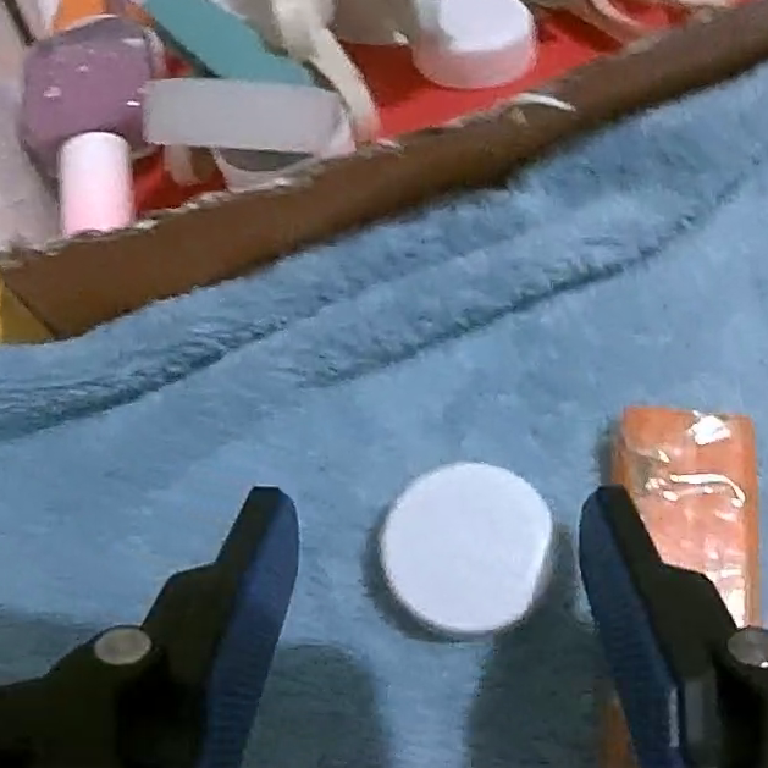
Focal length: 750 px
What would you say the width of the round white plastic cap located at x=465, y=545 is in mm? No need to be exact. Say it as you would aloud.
Twenty-nine millimetres.
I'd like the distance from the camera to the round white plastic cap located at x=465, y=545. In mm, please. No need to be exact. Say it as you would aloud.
One hundred twenty-five millimetres.
